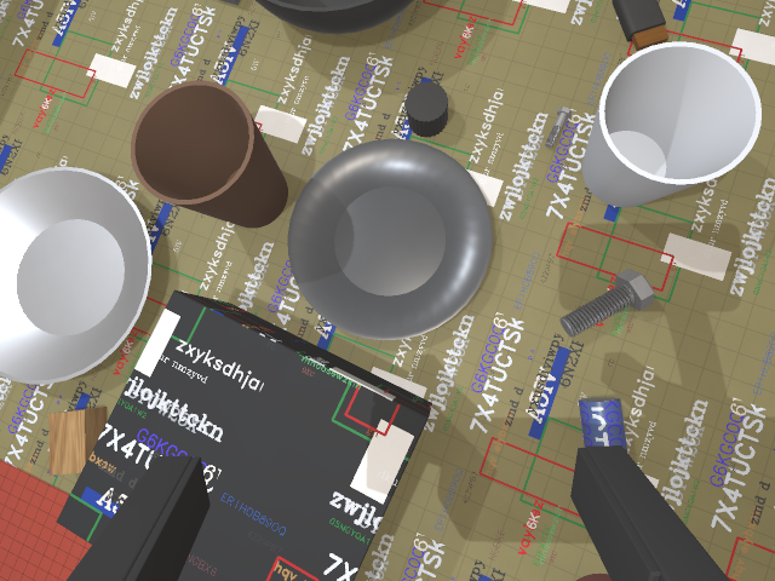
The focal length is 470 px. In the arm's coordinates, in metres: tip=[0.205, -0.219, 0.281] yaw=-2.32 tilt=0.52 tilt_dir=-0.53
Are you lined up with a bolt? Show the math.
Bolt: at (610, 301)
Where the gripper would land: (426, 396)
Gap right in the picture ~ 0.128 m
Gap up in the picture ~ 0.063 m
Picture right, in the arm's axes = (cos(yaw), sin(yaw)) = (cos(-2.32), sin(-2.32)) = (-0.681, -0.732)
Picture up, in the arm's axes = (-sin(yaw), cos(yaw)) = (0.732, -0.681)
Move = gap right * picture right + gap up * picture up = 0.128 * (-0.681, -0.732) + 0.063 * (0.732, -0.681) = (-0.041, -0.137) m
Goal = tip + move = (0.205, -0.219) + (-0.041, -0.137) = (0.164, -0.356) m
Distance to move = sqrt((-0.041)**2 + (-0.137)**2) = 0.143 m
Lined up (within 0.02 m)? 0.143 >= 0.02, so no
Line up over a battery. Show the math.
Battery: at (602, 421)
Where the gripper would land: (426, 396)
Gap right in the picture ~ 0.113 m
Gap up in the picture ~ -0.015 m
Picture right, in the arm's axes = (cos(yaw), sin(yaw)) = (cos(-2.32), sin(-2.32)) = (-0.681, -0.732)
Picture up, in the arm's axes = (-sin(yaw), cos(yaw)) = (0.732, -0.681)
Move = gap right * picture right + gap up * picture up = 0.113 * (-0.681, -0.732) + (-0.015) * (0.732, -0.681) = (-0.088, -0.073) m
Goal = tip + move = (0.205, -0.219) + (-0.088, -0.073) = (0.117, -0.292) m
Distance to move = sqrt((-0.088)**2 + (-0.073)**2) = 0.114 m
Lined up to begin with (within 0.02 m)? 0.114 >= 0.02, so no
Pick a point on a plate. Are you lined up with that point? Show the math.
Plate: at (390, 239)
Where the gripper would land: (426, 396)
Gap right in the picture ~ -0.023 m
Gap up in the picture ~ 0.118 m
Picture right, in the arm's axes = (cos(yaw), sin(yaw)) = (cos(-2.32), sin(-2.32)) = (-0.681, -0.732)
Picture up, in the arm's axes = (-sin(yaw), cos(yaw)) = (0.732, -0.681)
Move = gap right * picture right + gap up * picture up = -0.023 * (-0.681, -0.732) + 0.118 * (0.732, -0.681) = (0.102, -0.064) m
Goal = tip + move = (0.205, -0.219) + (0.102, -0.064) = (0.307, -0.283) m
Distance to move = sqrt(0.102**2 + (-0.064)**2) = 0.120 m
Lined up (within 0.02 m)? 0.120 >= 0.02, so no
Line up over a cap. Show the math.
Cap: at (426, 109)
Where the gripper would land: (426, 396)
Gap right in the picture ~ 0.008 m
Gap up in the picture ~ 0.208 m
Picture right, in the arm's axes = (cos(yaw), sin(yaw)) = (cos(-2.32), sin(-2.32)) = (-0.681, -0.732)
Picture up, in the arm's axes = (-sin(yaw), cos(yaw)) = (0.732, -0.681)
Move = gap right * picture right + gap up * picture up = 0.008 * (-0.681, -0.732) + 0.208 * (0.732, -0.681) = (0.147, -0.148) m
Goal = tip + move = (0.205, -0.219) + (0.147, -0.148) = (0.352, -0.367) m
Distance to move = sqrt(0.147**2 + (-0.148)**2) = 0.209 m
Lined up to begin with (within 0.02 m)? 0.209 >= 0.02, so no
